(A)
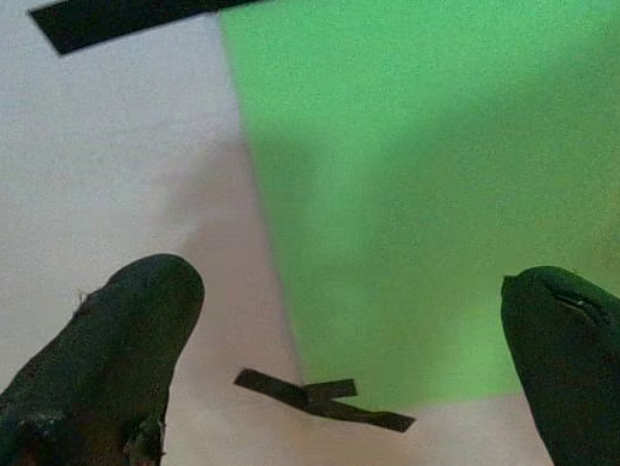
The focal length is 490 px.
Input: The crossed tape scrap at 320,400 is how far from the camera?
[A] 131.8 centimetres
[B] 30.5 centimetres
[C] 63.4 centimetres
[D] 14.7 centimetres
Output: B
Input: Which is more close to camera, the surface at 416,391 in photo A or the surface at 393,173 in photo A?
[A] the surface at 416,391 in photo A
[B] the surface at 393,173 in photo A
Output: B
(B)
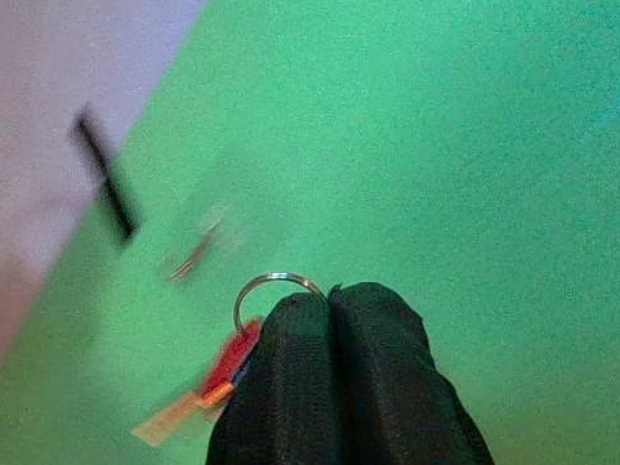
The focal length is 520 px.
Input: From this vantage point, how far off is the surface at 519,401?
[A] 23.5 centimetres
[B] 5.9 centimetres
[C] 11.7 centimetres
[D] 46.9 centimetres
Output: C
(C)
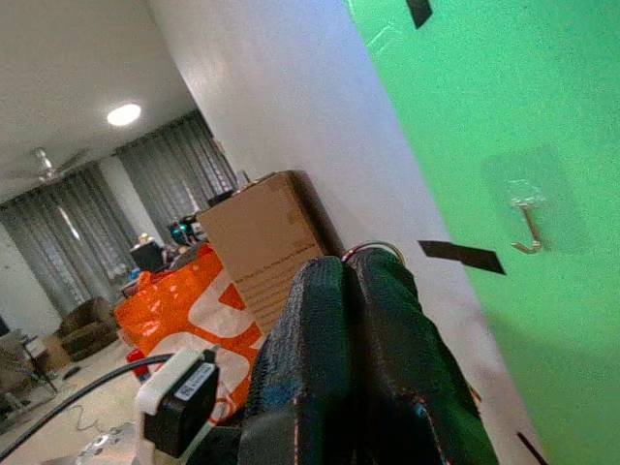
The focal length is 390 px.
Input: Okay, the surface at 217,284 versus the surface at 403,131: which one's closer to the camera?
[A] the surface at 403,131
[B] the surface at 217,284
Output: A
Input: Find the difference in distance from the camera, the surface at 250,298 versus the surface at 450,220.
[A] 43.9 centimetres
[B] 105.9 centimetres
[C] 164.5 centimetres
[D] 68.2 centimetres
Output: A
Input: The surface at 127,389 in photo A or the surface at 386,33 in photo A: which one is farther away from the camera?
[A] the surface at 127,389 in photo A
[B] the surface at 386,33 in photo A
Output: B
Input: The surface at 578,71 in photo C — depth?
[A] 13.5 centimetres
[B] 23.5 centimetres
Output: A
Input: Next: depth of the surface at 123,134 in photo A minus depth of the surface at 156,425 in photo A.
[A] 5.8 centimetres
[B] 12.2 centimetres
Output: B
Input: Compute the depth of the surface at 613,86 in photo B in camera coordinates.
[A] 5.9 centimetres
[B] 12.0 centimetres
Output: B
